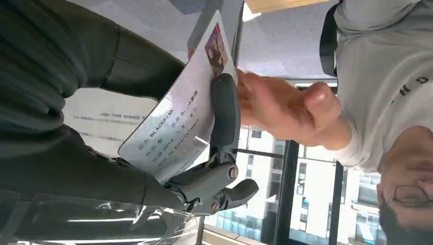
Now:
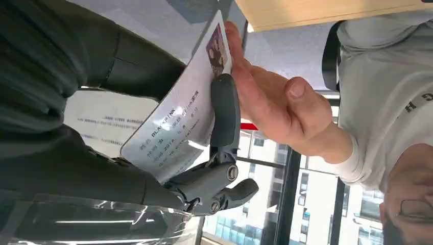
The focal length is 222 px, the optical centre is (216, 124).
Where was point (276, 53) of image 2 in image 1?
[272, 43]
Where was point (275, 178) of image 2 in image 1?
[273, 169]
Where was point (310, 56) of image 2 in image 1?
[307, 45]
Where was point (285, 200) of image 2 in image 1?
[284, 191]
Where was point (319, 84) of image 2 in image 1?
[317, 73]
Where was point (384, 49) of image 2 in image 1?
[381, 30]
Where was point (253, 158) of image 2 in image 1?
[251, 150]
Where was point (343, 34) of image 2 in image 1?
[340, 17]
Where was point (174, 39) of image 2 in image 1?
[168, 31]
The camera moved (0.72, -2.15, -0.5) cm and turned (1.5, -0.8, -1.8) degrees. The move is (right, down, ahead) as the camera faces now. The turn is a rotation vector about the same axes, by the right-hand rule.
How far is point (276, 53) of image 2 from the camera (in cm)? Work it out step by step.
Same point in image 1: (272, 43)
Lens distortion: small
Without the rotation = (272, 43) rotated by (-1.5, 0.8, 1.8) degrees = (277, 51)
Shift in y = 51 − 53 = -2 px, too small to triangulate
Depth by eye ≈ 225.8 cm
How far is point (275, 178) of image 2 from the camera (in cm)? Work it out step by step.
Same point in image 1: (273, 169)
Lens distortion: small
Without the rotation = (273, 169) rotated by (-1.5, 0.8, 1.8) degrees = (275, 177)
Shift in y = 177 − 178 = -1 px, too small to triangulate
Depth by eye ≈ 349.8 cm
